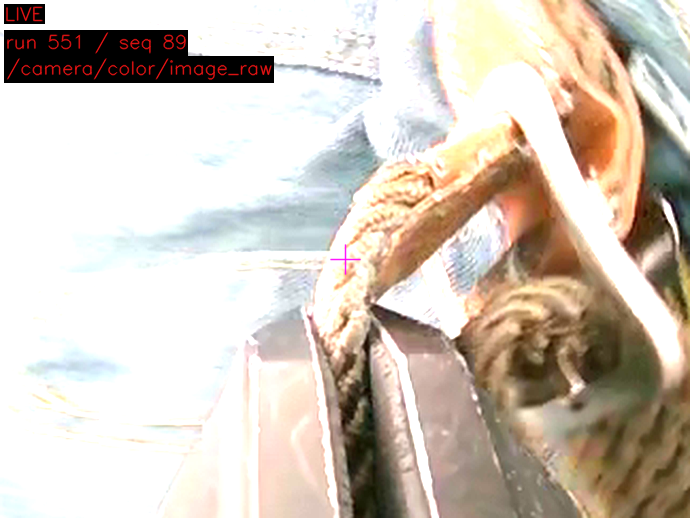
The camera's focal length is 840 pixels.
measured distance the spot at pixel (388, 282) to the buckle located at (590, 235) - 2 centimeters
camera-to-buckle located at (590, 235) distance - 9 centimeters
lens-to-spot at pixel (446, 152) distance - 10 centimeters
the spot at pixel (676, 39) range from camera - 11 centimeters
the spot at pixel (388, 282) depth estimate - 9 centimeters
